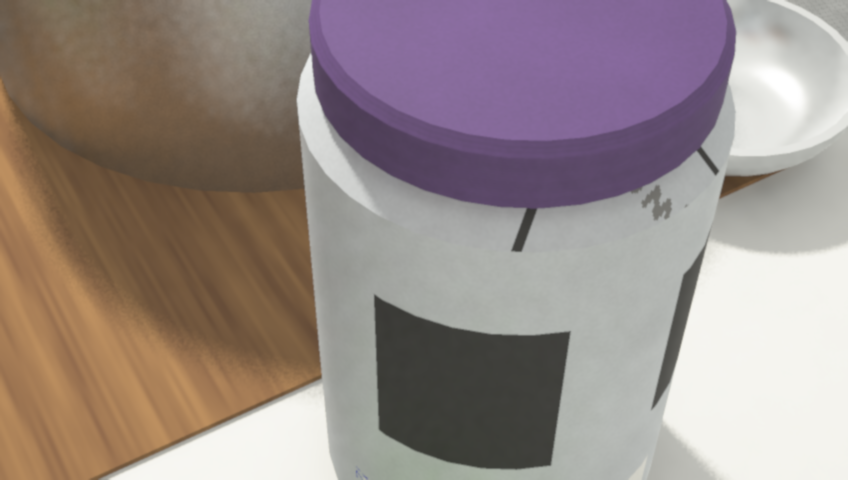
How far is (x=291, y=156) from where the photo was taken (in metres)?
0.364

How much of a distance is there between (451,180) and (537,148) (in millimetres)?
16

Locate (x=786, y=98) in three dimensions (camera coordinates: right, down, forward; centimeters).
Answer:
(11.8, -4.6, 39.8)

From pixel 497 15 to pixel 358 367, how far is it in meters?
0.077

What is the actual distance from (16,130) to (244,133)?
3.44 inches

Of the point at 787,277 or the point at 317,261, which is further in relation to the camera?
the point at 787,277

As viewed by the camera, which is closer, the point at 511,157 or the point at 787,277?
the point at 511,157

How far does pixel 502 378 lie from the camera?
0.745 ft

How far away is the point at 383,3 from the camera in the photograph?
0.707 ft

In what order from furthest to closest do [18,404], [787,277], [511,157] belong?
[787,277] > [18,404] > [511,157]

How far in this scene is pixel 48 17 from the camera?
13.43 inches

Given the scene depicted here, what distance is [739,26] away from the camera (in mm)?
409

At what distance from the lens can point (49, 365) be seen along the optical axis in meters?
0.327

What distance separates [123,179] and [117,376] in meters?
0.077

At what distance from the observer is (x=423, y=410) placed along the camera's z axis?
241 mm

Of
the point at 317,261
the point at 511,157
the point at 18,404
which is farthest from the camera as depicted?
the point at 18,404

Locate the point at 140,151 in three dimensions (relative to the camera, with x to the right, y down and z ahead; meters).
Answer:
(-0.085, -0.027, 0.367)

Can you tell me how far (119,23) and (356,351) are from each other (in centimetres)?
13.8

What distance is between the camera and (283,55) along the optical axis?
335 millimetres

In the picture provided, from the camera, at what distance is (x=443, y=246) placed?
0.671 ft

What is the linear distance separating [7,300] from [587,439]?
180 millimetres

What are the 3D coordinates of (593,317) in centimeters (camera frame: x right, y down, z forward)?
(3.0, 1.4, 21.7)

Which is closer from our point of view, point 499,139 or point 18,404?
point 499,139
